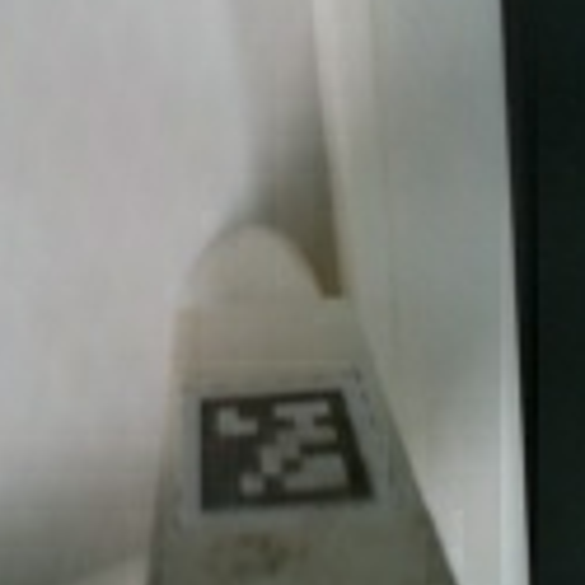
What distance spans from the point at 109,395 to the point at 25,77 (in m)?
0.040

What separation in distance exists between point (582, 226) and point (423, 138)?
5.5cm

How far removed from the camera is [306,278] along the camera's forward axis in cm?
14.9

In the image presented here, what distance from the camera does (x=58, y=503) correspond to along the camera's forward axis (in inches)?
6.08

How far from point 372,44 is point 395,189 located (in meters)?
0.014

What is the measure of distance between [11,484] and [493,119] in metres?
0.104

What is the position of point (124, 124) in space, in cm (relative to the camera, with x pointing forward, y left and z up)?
(14.4, 3.3, 1.9)

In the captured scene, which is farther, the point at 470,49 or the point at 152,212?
the point at 152,212

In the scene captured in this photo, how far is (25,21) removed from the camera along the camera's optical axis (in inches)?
5.46

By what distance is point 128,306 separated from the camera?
0.492 feet

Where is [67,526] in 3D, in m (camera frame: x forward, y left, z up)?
(0.156, 0.048, -0.028)

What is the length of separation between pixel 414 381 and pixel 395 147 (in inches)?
0.95

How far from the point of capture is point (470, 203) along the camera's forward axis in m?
0.129

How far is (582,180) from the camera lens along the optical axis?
6.35 inches

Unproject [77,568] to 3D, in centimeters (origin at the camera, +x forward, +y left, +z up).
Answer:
(15.7, 4.7, -3.4)

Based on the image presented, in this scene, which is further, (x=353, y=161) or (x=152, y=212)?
(x=152, y=212)

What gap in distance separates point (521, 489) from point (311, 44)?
6.2cm

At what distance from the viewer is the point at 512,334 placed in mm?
134

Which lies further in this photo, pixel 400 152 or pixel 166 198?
pixel 166 198

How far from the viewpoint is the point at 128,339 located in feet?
0.496

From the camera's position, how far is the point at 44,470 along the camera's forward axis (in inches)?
6.03
